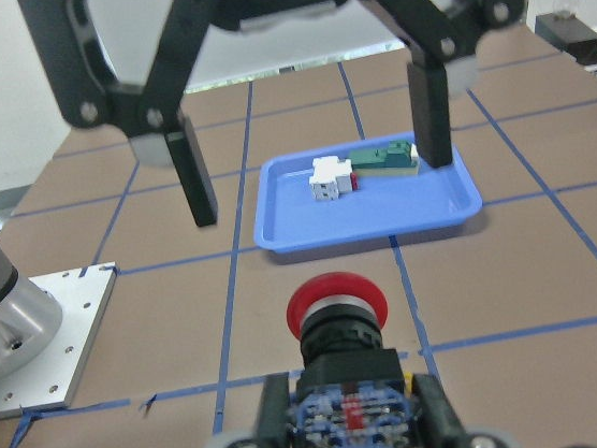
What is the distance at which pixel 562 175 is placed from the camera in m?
0.750

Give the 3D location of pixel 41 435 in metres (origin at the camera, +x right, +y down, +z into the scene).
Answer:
(-0.296, 0.244, 0.582)

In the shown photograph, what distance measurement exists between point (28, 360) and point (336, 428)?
651mm

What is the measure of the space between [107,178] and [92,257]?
0.266 m

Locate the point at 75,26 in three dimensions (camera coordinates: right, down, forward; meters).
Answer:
(-0.061, -0.054, 0.139)

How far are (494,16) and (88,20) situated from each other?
12.0 centimetres

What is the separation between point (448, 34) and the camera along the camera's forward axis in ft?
0.485

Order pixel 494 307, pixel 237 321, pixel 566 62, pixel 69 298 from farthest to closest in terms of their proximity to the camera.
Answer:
1. pixel 566 62
2. pixel 69 298
3. pixel 237 321
4. pixel 494 307

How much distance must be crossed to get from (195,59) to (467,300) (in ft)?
1.744

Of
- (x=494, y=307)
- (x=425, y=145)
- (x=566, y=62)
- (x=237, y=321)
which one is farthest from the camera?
(x=566, y=62)

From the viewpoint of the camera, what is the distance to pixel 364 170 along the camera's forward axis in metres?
0.854

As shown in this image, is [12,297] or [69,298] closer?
[12,297]

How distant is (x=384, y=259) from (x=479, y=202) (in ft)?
0.514

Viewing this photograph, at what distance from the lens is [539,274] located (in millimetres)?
609

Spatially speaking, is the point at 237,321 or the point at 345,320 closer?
the point at 345,320

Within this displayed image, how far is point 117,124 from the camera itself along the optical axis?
0.156 meters

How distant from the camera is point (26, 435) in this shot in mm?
587

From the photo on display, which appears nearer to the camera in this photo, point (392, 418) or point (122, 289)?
point (392, 418)

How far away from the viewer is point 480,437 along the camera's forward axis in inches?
4.47

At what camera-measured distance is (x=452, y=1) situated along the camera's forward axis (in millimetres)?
157

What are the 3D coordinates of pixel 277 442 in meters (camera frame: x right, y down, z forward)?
(-0.005, 0.053, 0.121)

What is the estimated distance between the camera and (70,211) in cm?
98.2

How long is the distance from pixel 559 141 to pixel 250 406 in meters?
0.654
